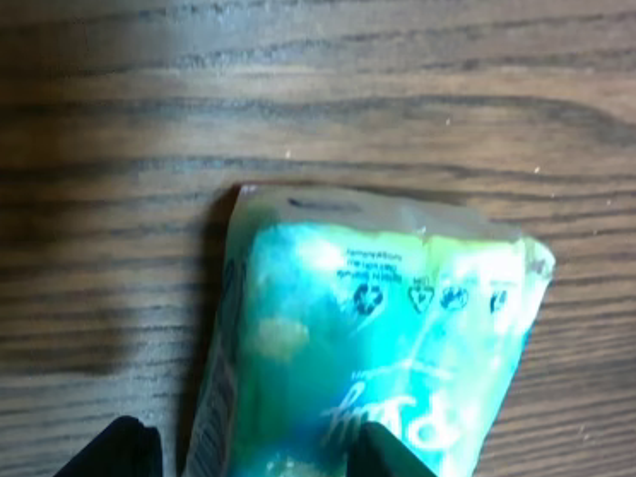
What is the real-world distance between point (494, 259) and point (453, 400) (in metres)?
0.026

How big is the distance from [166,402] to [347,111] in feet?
0.220

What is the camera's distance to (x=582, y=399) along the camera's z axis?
0.156 meters

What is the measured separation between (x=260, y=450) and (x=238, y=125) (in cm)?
5.5

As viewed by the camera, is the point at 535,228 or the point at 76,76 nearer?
the point at 76,76

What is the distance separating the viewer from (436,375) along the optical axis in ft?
0.319

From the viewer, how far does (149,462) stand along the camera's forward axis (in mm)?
89

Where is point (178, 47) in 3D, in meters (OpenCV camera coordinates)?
(-0.023, -0.031, 0.089)

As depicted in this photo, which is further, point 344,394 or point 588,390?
point 588,390

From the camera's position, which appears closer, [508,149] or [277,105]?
[277,105]

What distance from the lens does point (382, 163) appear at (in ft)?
0.360

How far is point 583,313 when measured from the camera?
0.476ft

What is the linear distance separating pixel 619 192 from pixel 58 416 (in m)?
0.131

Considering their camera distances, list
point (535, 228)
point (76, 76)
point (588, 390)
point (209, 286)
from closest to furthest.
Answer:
point (76, 76), point (209, 286), point (535, 228), point (588, 390)

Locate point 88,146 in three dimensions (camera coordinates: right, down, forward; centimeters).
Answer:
(-3.8, -1.5, 8.8)

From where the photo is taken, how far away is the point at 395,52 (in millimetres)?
103

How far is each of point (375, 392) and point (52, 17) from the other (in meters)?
0.078

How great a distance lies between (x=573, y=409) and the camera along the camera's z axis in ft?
0.514

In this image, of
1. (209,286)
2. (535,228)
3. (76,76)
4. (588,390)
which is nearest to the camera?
(76,76)

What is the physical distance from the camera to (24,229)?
0.289 feet

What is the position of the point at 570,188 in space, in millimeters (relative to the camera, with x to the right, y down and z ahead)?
(55, -11, 130)

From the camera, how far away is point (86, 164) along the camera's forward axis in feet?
0.291

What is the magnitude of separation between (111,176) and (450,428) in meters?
0.074
